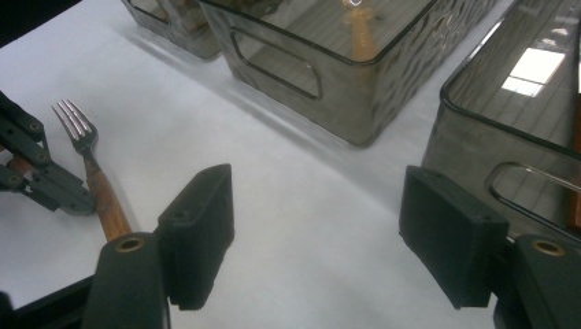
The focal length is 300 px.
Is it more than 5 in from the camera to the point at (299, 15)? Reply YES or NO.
YES
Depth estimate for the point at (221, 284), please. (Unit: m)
Looks like 0.180 m.
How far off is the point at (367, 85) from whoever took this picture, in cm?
15.9 cm from the camera.
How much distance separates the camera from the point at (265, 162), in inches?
Roughly 8.7 in.
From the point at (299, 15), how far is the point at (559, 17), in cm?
Estimated: 21.8 cm.
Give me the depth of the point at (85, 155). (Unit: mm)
About 248 mm from the camera.
